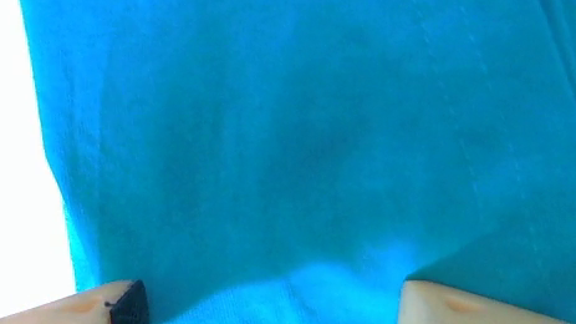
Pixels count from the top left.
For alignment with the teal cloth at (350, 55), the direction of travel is right.
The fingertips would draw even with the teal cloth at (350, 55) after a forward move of 0.020 m.
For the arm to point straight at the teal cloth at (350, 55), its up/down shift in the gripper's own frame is 0.043 m up.
